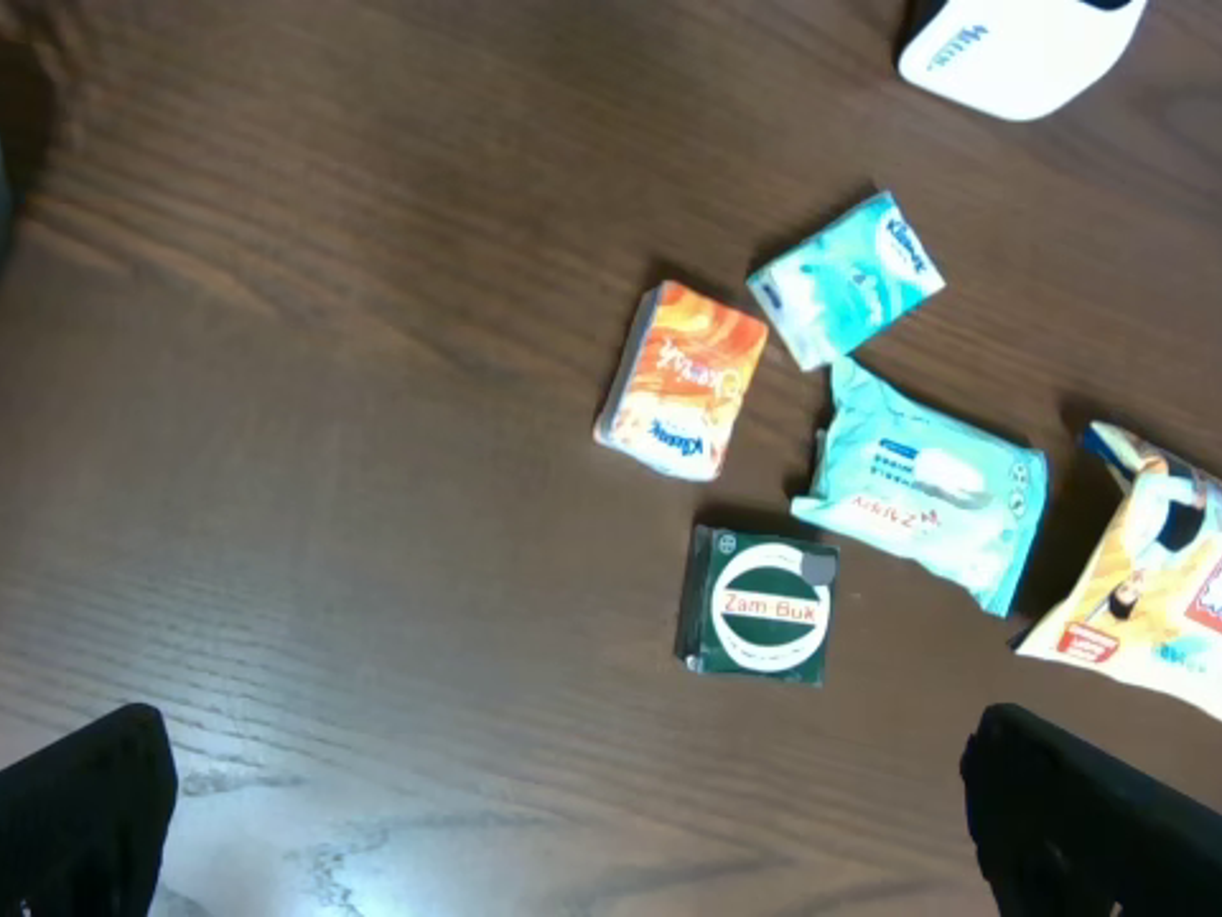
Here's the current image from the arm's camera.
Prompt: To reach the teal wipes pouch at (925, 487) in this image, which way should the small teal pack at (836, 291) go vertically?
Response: Down.

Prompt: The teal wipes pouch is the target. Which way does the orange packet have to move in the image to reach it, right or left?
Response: Right.

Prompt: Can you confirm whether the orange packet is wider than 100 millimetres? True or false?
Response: False.

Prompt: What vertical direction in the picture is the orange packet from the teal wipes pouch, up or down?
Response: Up.

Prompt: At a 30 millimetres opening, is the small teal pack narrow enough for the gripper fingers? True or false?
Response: False.

